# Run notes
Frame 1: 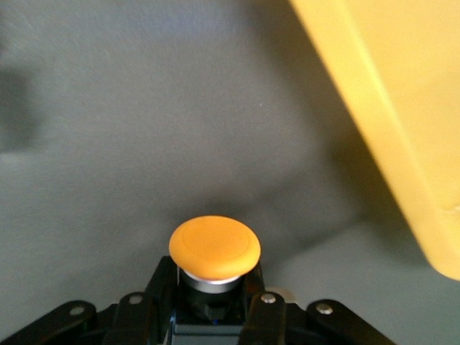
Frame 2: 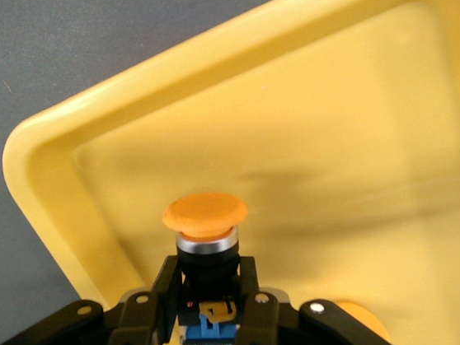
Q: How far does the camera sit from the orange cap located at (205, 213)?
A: 147 mm.
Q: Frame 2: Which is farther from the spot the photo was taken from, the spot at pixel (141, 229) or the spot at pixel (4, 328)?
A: The spot at pixel (4, 328).
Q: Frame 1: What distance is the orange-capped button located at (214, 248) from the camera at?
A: 135 mm.
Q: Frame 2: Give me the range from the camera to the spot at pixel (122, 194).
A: 203 mm.
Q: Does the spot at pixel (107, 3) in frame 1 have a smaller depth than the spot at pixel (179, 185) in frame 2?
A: Yes.
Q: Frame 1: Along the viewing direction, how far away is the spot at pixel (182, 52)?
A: 136 mm.
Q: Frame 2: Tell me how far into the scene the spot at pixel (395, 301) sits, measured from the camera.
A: 211 mm.
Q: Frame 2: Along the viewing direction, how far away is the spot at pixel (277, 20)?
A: 137 mm.
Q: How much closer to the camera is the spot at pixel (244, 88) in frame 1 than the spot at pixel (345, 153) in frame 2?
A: 34 mm.
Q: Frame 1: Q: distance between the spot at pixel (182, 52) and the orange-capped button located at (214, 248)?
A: 85 mm.
